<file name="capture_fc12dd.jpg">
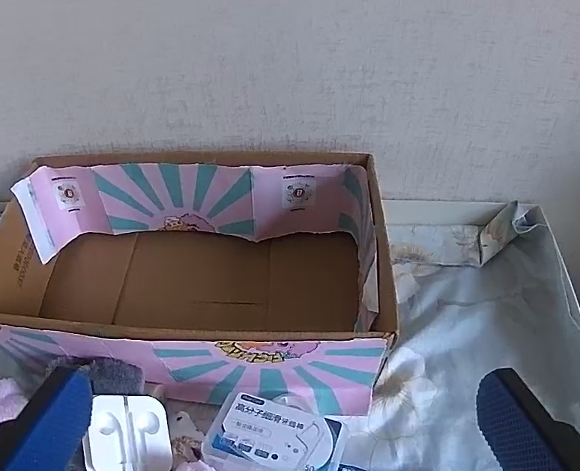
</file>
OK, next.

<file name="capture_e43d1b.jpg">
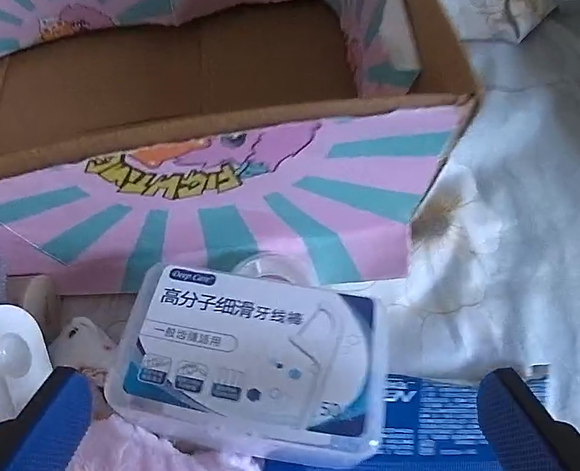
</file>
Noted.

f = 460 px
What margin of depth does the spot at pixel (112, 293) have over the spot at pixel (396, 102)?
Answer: Just about 0.07 metres.
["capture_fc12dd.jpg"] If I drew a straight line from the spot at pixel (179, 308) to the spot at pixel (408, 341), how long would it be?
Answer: roughly 0.19 metres
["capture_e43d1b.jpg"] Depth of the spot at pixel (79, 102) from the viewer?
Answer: Estimated at 0.22 metres.
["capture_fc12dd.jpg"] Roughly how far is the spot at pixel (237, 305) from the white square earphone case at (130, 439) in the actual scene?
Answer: About 0.16 metres.
